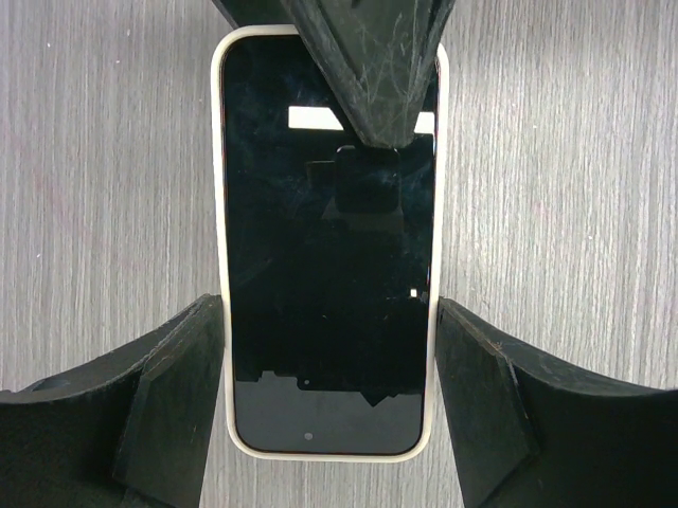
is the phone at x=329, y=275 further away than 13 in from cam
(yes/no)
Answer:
No
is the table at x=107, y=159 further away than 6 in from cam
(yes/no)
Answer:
Yes
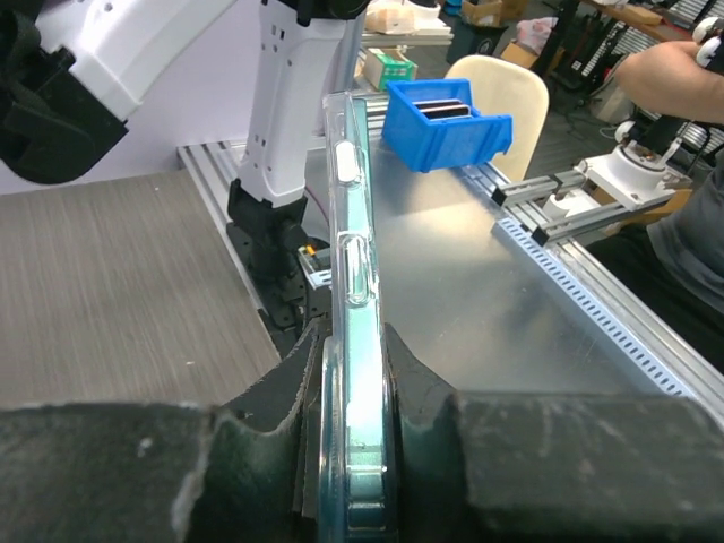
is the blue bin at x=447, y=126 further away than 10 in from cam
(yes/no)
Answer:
Yes
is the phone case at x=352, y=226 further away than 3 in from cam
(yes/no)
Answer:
Yes
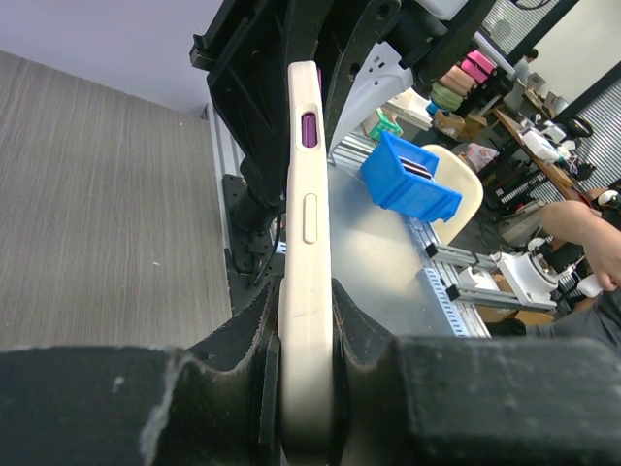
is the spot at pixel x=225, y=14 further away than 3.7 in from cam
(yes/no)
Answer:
Yes
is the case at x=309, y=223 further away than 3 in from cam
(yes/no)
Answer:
Yes
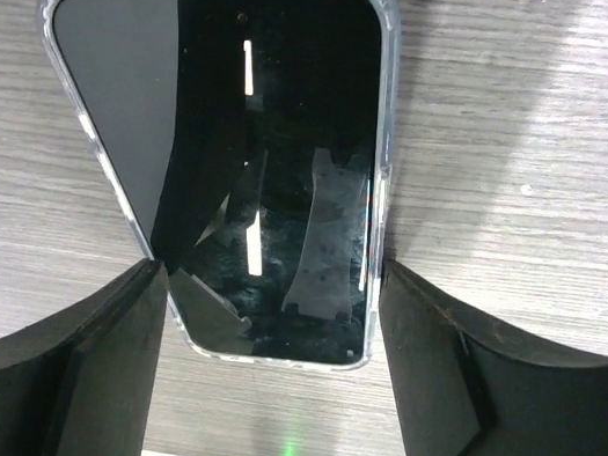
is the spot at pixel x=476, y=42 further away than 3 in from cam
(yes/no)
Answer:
Yes
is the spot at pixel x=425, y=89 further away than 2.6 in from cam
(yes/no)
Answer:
Yes
